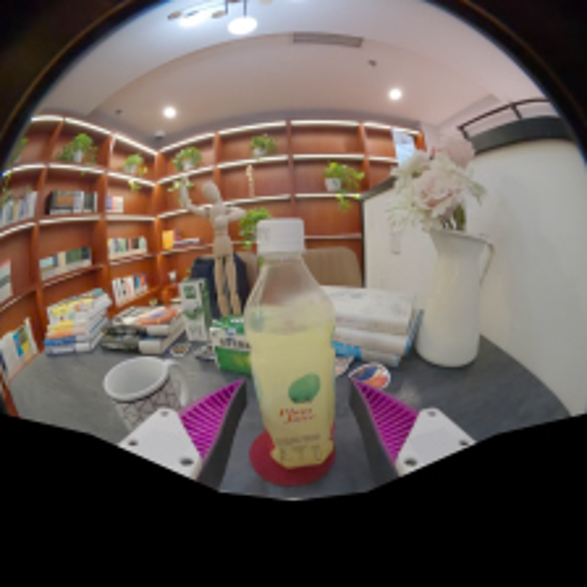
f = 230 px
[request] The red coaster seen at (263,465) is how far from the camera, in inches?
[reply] 6.9 in.
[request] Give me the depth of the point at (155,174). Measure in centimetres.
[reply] 205.2 cm.
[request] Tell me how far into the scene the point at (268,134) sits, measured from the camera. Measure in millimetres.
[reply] 2106 mm.
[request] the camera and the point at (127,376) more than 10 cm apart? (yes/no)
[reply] Yes.
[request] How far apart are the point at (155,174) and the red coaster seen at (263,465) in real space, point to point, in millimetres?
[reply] 2925 mm.
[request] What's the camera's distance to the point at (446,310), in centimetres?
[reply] 28.6 cm.
